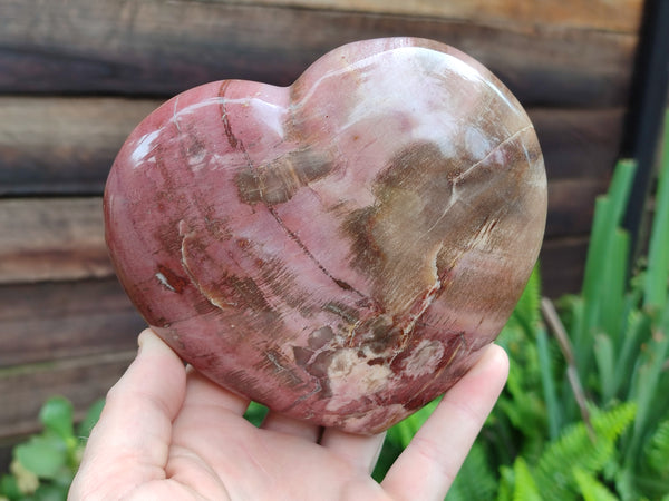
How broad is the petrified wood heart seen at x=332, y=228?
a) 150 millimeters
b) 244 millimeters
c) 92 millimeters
a
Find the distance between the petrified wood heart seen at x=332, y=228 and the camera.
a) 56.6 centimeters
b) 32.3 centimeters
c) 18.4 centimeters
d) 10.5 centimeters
b
